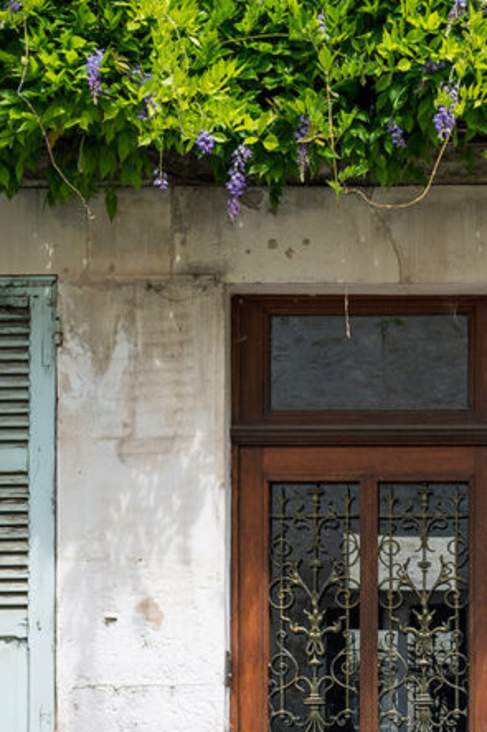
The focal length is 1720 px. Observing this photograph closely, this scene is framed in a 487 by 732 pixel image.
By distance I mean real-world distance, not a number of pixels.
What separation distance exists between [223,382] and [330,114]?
1.09 m

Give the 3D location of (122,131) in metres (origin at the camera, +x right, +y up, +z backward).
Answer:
(-0.41, 0.81, -6.08)

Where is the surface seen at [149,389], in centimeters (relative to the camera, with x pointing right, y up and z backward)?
(-35, -9, -646)

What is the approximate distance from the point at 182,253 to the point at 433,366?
41.6 inches

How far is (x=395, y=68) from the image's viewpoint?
5950 mm

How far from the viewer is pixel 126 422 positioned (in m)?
6.45

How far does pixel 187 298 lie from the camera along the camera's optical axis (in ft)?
21.3

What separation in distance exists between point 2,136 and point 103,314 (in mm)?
817

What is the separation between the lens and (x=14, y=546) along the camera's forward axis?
253 inches

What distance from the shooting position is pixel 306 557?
660 centimetres

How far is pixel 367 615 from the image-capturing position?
6.52m

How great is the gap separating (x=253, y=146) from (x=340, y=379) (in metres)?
1.04

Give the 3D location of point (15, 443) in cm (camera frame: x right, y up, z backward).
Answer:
(-85, -29, -649)

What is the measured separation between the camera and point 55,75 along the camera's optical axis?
596 centimetres

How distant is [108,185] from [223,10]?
2.69 feet

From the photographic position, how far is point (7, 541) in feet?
21.1

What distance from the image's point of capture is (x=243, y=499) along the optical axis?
21.7 feet

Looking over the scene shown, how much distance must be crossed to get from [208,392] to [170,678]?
3.51 feet
